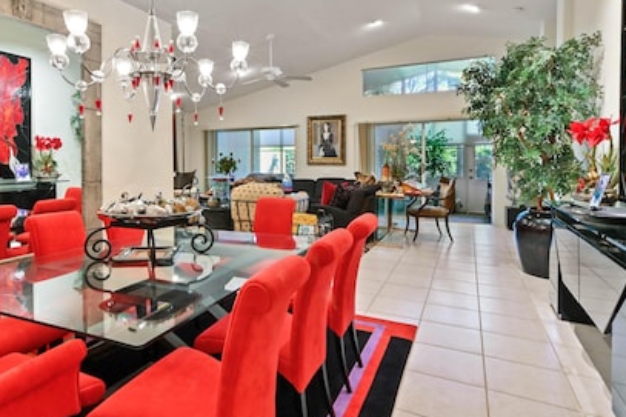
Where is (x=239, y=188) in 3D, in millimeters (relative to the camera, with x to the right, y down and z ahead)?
(-1008, -283, 5167)

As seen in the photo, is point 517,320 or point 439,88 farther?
point 439,88

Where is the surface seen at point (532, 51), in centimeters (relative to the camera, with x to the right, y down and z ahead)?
(218, -161, 418)

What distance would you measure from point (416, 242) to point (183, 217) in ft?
15.8

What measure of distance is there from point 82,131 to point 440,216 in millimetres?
5124

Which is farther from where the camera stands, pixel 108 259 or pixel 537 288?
pixel 537 288

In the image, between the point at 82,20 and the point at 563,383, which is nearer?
the point at 82,20

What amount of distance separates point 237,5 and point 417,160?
547 cm

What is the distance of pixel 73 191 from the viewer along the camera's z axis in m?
3.44

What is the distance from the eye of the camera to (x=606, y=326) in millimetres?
2226

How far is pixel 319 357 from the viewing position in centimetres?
204

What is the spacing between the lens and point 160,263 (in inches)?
93.8

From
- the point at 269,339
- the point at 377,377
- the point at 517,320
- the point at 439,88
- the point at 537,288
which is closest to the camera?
the point at 269,339

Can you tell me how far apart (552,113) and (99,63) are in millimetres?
4274

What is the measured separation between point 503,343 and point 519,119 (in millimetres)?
2183

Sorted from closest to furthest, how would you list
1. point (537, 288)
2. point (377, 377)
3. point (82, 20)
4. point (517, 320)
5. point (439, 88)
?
point (82, 20) → point (377, 377) → point (517, 320) → point (537, 288) → point (439, 88)

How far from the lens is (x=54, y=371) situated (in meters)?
1.25

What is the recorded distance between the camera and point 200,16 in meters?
4.49

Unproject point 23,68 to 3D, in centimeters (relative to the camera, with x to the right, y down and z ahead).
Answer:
(-252, -121, 304)

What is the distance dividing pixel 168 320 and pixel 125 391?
276mm

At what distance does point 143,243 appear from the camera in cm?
317

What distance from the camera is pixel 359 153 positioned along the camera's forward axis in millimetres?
8978

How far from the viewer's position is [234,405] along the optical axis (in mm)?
1209
